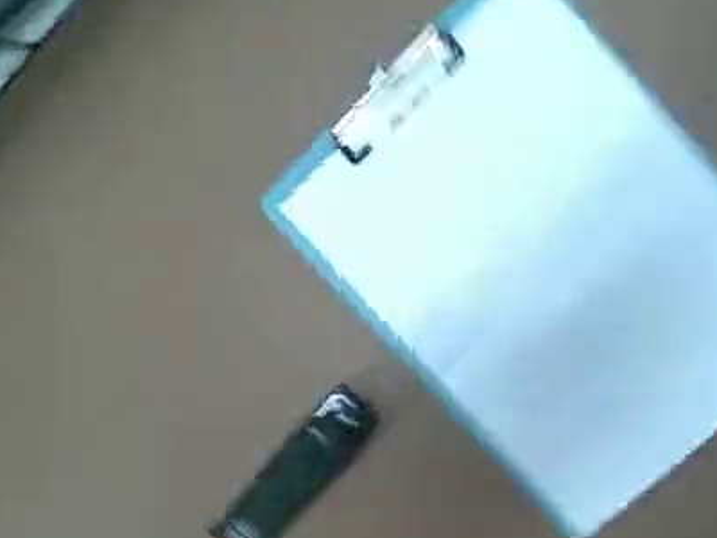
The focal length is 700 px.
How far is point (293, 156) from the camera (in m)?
0.44
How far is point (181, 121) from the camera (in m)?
0.44
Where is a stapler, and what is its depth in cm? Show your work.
Position in the image: (293, 476)
Edges: (273, 453), (318, 496)
Span in the image = √((318 − 273)² + (496 − 453)²) = 62 px
Real span ≈ 3.7 cm
Depth = focal length × real span / span in the image = 700 × 3.7 / 62 = 41.8 cm
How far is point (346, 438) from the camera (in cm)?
42.5
